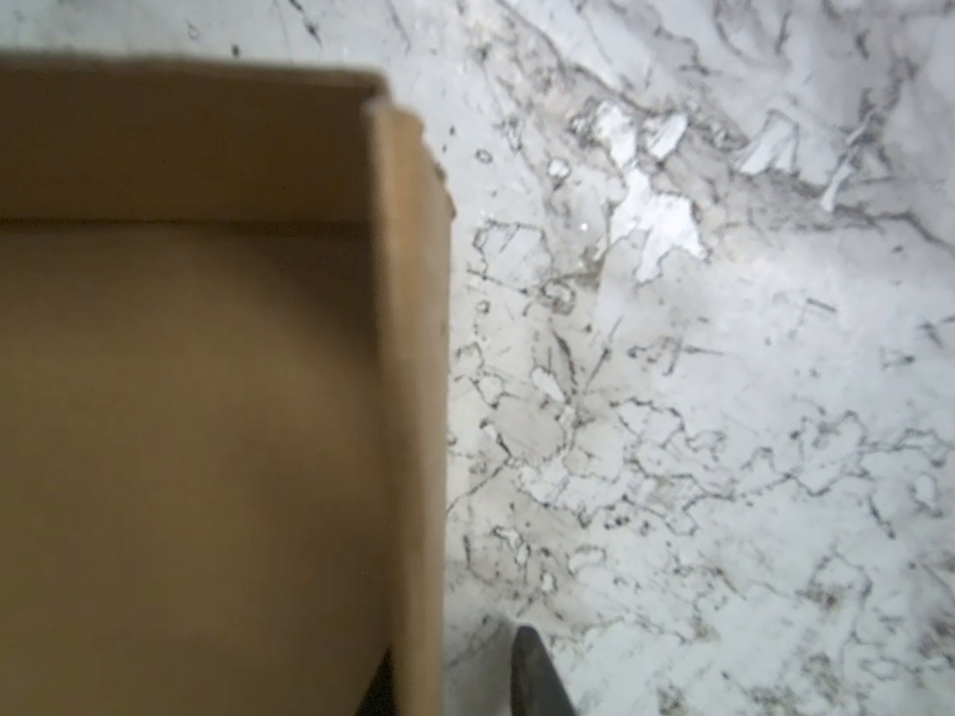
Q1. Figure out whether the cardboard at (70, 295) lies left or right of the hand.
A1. That's left.

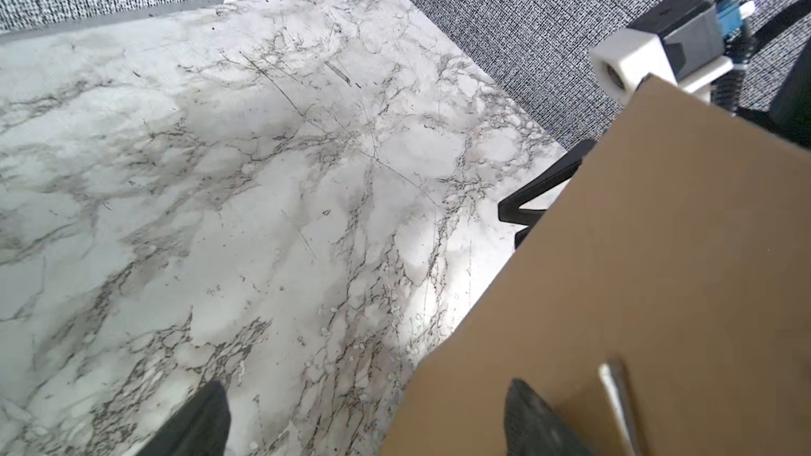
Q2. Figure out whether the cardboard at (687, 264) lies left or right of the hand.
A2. That's right.

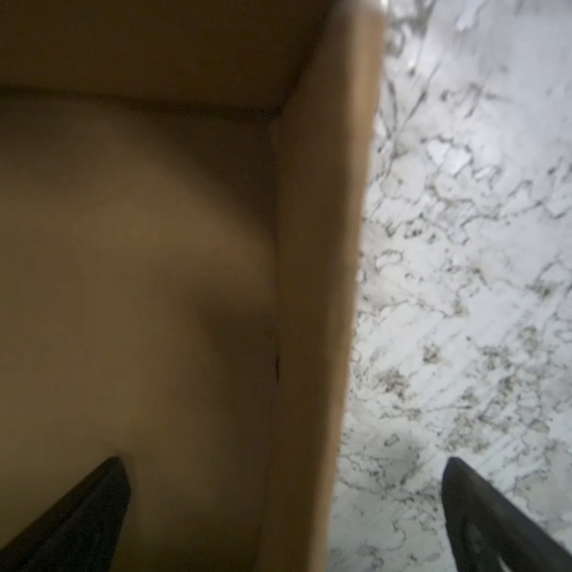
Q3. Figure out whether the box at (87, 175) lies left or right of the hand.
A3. That's left.

